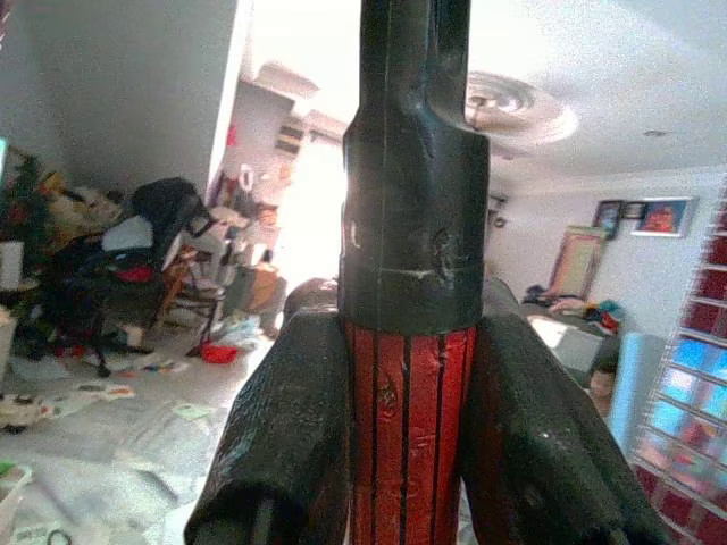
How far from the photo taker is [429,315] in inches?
2.64

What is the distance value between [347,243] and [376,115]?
0.75 inches

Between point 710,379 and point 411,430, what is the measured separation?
69.9 centimetres

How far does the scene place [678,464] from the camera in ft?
1.981

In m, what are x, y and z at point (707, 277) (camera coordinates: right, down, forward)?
(0.473, 0.006, 0.633)

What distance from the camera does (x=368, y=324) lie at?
0.070 metres

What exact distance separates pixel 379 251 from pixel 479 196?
0.054 feet

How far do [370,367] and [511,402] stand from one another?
2.1 cm

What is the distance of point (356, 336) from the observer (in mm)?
72

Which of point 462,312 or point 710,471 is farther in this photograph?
point 710,471

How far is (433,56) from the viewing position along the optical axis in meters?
0.064

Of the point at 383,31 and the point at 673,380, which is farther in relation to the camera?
the point at 673,380

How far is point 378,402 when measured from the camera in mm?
71

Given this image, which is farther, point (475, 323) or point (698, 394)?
point (698, 394)

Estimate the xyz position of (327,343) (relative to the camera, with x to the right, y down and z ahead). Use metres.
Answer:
(-0.006, 0.011, 0.069)

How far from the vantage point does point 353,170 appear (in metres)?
0.068

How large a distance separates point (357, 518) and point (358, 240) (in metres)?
0.049

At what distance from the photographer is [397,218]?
0.066m

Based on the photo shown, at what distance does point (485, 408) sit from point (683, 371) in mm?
713

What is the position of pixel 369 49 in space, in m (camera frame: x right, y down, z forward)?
(0.001, -0.032, 0.065)

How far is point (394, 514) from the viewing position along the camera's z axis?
3.01 inches
